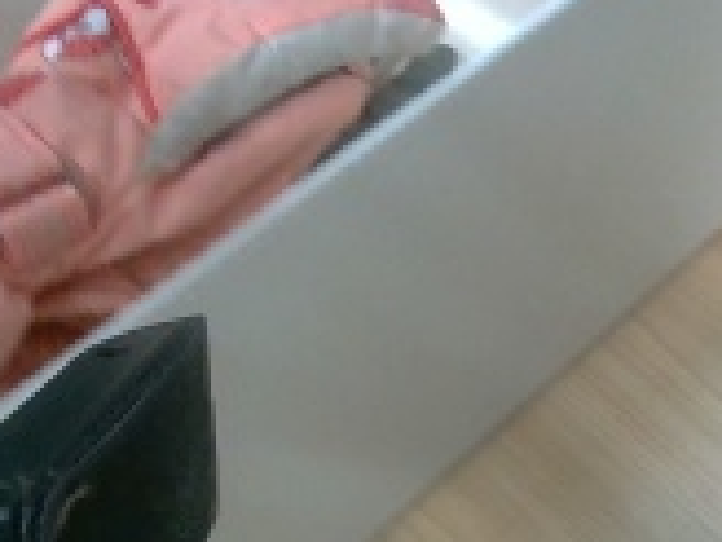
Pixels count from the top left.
Of the pair the spot at pixel (160, 213) and the spot at pixel (455, 165), the one farther out is the spot at pixel (160, 213).
The spot at pixel (578, 50) has a depth from the camera of 21.8 cm.
Comparing how far the spot at pixel (121, 486) and the spot at pixel (684, 77) are from the camera, the nearer is the spot at pixel (121, 486).
By my estimate, the spot at pixel (187, 341) is 9.4 cm from the camera.
Along the camera's viewing axis, the spot at pixel (636, 253) is 29.7 cm out.
From the spot at pixel (684, 77) to the spot at pixel (578, 50) it is 5.1 cm.
